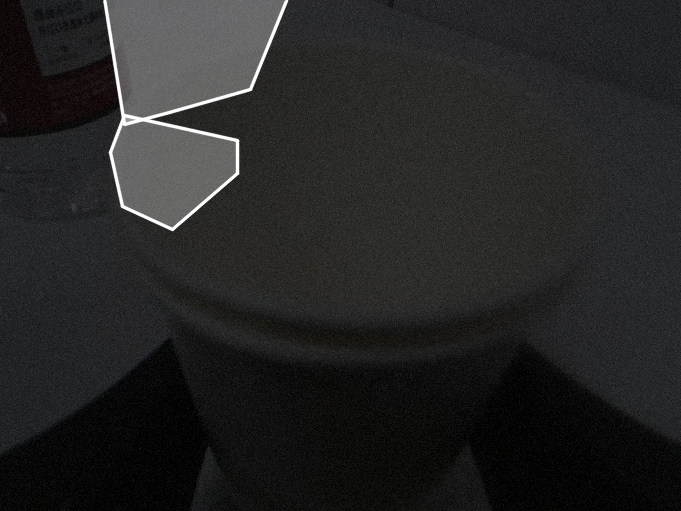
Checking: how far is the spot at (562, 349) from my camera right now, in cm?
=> 15.8 centimeters, roughly.
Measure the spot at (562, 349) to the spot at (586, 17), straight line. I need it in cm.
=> Somewhere around 27.7 centimeters.
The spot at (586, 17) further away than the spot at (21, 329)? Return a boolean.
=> true
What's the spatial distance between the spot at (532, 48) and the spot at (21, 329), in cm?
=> Just about 36.1 centimeters.
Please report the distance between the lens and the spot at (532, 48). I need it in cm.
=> Estimated at 37.5 centimeters.
